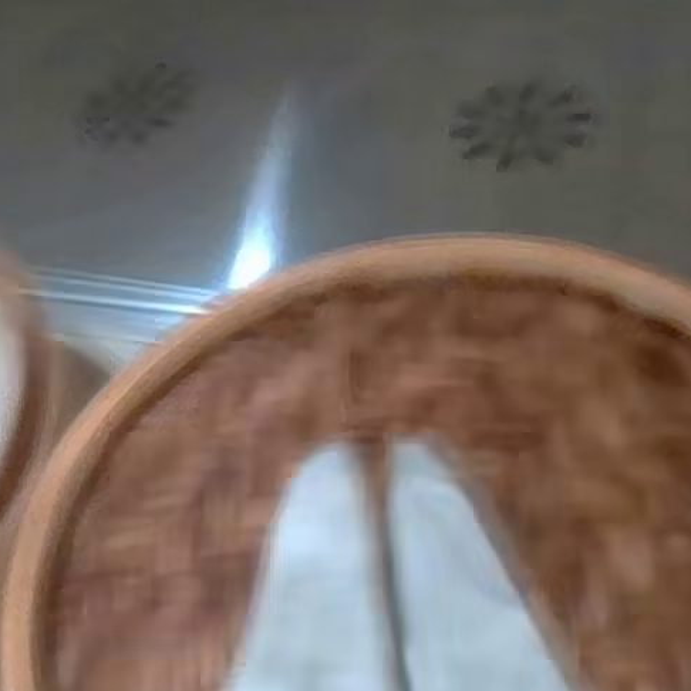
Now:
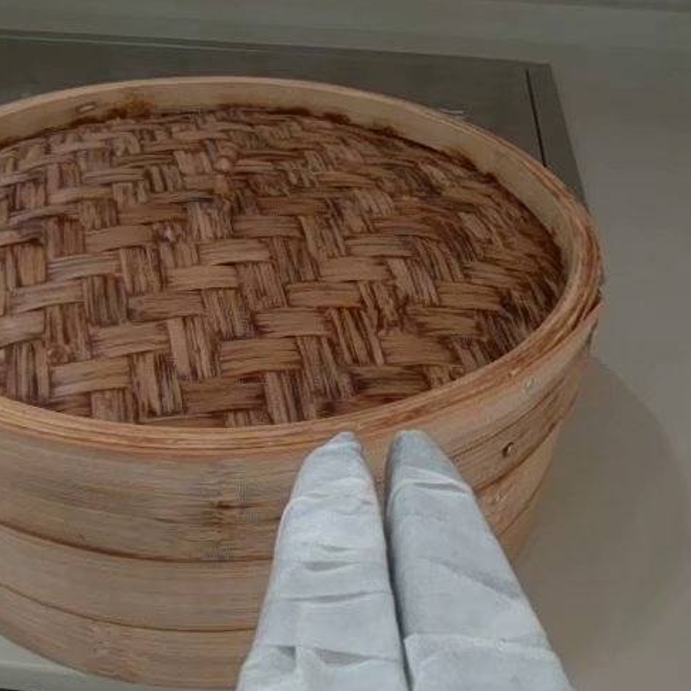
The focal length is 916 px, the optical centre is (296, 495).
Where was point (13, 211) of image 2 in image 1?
[199, 536]
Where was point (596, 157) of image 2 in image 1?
out of view
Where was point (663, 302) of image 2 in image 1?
out of view
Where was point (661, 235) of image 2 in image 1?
out of view
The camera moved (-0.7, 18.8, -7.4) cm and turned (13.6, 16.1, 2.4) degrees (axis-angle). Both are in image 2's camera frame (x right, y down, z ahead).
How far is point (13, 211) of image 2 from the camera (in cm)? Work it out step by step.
Same point in image 1: (199, 536)
Lens distortion: small
Without the rotation = (199, 536) rotated by (-13.6, -16.1, -2.4) degrees = (-81, 784)
Parallax in y = 784 - 211 = 573 px
Pixels from centre = 784 - 495 = 289 px
Depth = (focal length · move down - pixels from centre · move ahead) / parallax = (916 · 18.8 - 289 · (-7.4)) / 573 = (17220.8 - (-2138.6)) / 573 = 19359.4 / 573 = 33.8 cm
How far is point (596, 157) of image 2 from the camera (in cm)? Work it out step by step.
Same point in image 1: out of view, so can't triangulate
Estimated depth ≈ 65.6 cm
